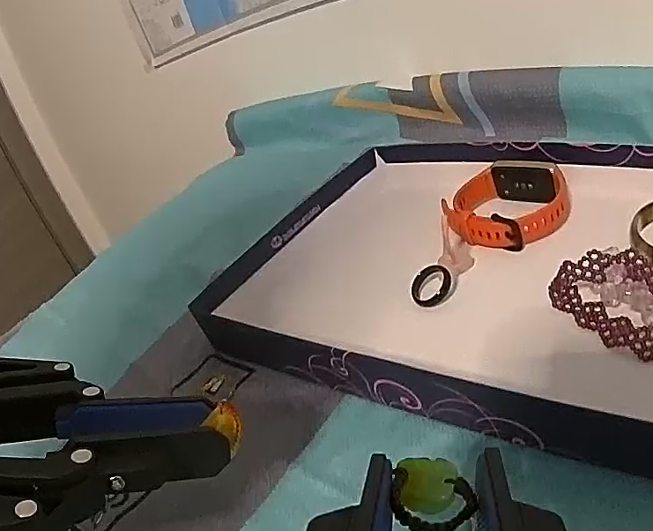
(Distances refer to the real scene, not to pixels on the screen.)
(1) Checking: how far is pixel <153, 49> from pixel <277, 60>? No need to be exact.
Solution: The distance of pixel <153, 49> from pixel <277, 60> is about 0.28 meters.
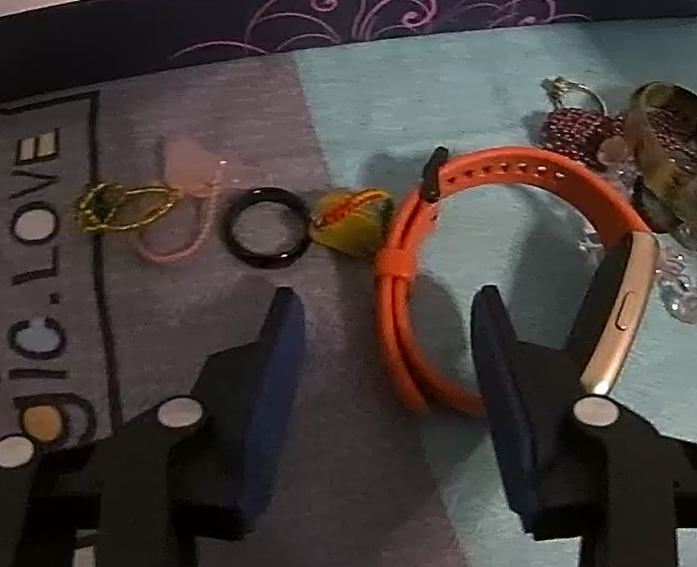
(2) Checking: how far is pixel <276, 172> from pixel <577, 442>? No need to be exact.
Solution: The distance of pixel <276, 172> from pixel <577, 442> is about 0.10 meters.
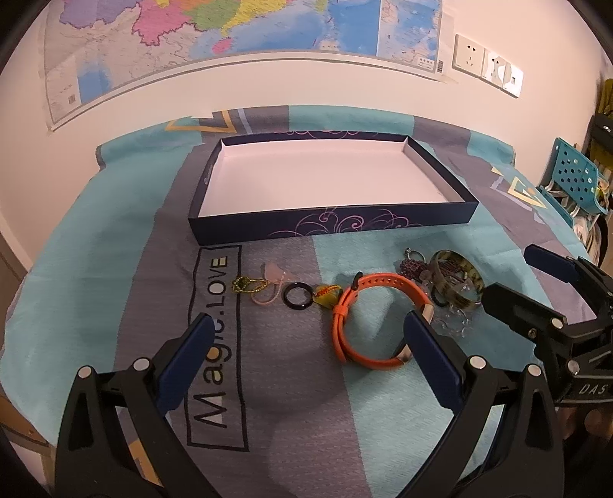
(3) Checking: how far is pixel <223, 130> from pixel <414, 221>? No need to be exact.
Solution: The distance of pixel <223, 130> from pixel <414, 221> is about 0.37 meters.
